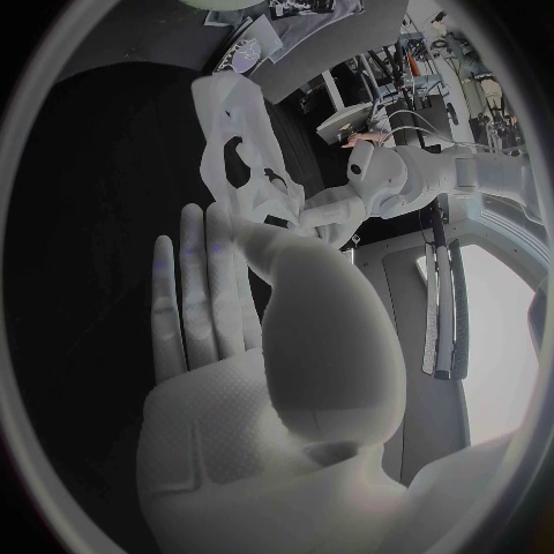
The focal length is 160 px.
1. Looking at this photo, is the spot at pixel <157, 225> farther from the camera than the spot at pixel <238, 173>?
no
2. The spot at pixel <157, 225> from the spot at pixel <238, 173>, distance (cm)? Just the number.
46.0
